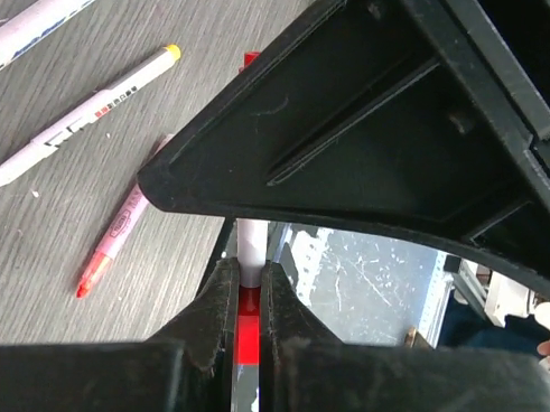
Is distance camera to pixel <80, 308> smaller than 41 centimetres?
Yes
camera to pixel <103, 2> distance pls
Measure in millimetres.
About 223 millimetres
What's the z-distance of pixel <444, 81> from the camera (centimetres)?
About 9.9 centimetres
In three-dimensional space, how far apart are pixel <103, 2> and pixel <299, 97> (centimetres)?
About 17.0 centimetres
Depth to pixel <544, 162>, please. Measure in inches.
About 3.7 inches
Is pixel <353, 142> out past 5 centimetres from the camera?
Yes
